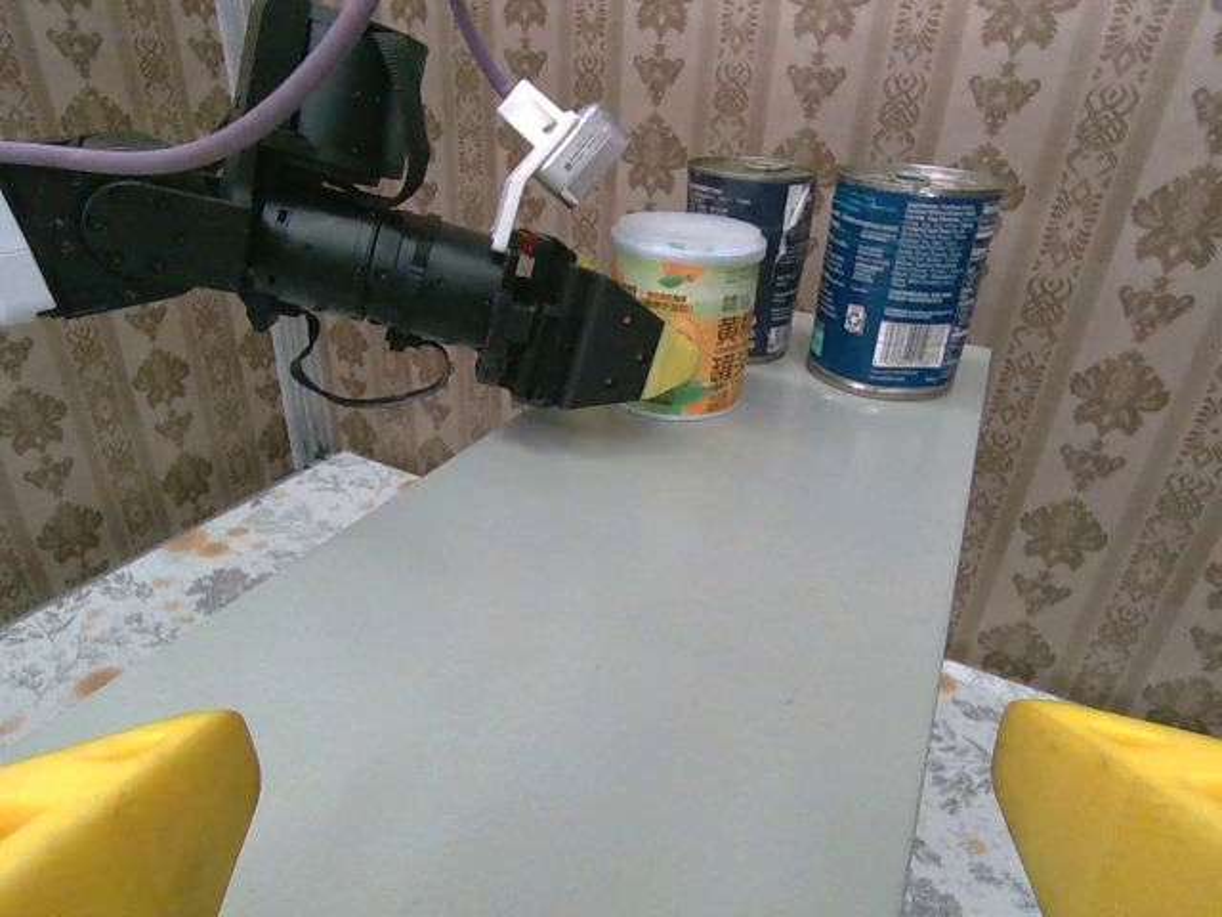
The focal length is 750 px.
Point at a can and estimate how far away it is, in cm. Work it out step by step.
Location: (913, 228)
Opposite edges: (884, 398), (923, 165)
Size in the image = √((923 − 884)² + (398 − 165)²) = 236 px
Physical size ≈ 12.5 cm
Depth = focal length × physical size / size in the image = 750 × 12.5 / 236 = 39.7 cm
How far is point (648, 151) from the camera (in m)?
0.694
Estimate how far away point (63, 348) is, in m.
0.764
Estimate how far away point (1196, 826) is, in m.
0.063
